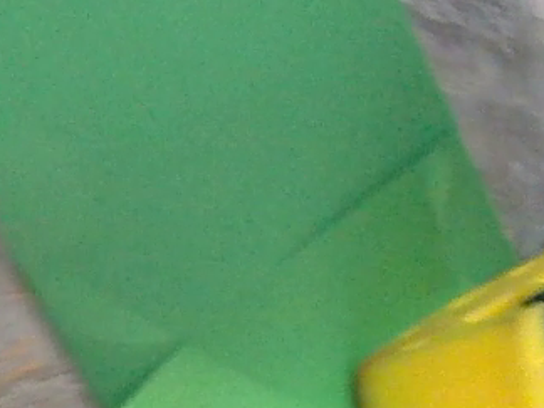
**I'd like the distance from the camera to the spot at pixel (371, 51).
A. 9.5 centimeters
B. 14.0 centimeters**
B. 14.0 centimeters

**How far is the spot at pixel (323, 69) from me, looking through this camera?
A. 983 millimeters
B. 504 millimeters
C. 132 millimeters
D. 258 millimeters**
C. 132 millimeters

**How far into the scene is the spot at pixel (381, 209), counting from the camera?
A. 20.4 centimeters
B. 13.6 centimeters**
B. 13.6 centimeters

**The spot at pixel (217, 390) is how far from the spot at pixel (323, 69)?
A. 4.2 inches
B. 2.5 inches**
B. 2.5 inches

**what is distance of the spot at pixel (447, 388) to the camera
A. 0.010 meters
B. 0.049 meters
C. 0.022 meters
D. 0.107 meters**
D. 0.107 meters

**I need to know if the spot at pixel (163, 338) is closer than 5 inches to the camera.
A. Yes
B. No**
A. Yes

